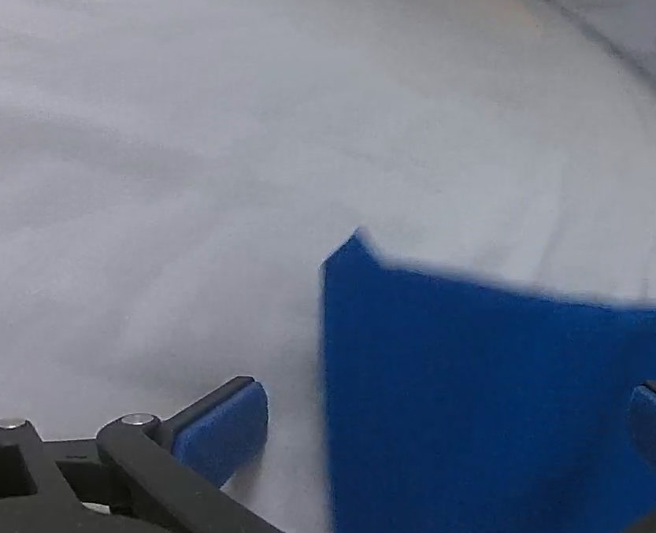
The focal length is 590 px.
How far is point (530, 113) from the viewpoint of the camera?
0.347 metres

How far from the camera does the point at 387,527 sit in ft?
0.487

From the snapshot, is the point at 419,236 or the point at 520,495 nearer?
the point at 520,495

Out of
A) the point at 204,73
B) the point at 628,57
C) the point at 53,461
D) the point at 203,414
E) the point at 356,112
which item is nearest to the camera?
the point at 53,461

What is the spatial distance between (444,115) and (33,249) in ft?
0.706

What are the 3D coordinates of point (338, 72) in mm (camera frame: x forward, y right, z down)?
(270, 3, -92)

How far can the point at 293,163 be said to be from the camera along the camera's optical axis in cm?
22.1

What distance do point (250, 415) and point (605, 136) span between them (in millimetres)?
368

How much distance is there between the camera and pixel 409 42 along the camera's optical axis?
0.323 meters

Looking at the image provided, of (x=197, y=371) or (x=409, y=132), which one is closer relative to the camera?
(x=197, y=371)

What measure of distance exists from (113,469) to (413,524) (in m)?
0.094

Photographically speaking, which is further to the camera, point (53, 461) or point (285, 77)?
point (285, 77)

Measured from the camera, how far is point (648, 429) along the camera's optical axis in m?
0.111

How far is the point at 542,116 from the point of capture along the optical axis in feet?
1.163

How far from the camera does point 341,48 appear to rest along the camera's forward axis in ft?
0.930

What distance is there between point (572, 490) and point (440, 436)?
5.2 cm

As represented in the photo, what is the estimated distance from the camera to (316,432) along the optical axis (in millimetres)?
162

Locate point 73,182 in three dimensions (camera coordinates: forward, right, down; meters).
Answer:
(0.170, -0.081, -0.025)

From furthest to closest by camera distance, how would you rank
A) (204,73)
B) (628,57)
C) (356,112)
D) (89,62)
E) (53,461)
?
(628,57), (356,112), (204,73), (89,62), (53,461)

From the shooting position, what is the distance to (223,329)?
0.168 meters

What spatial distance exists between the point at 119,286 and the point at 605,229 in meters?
0.268

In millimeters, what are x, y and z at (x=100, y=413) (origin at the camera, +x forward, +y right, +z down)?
(137, -59, 37)

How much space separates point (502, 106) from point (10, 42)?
27.2cm
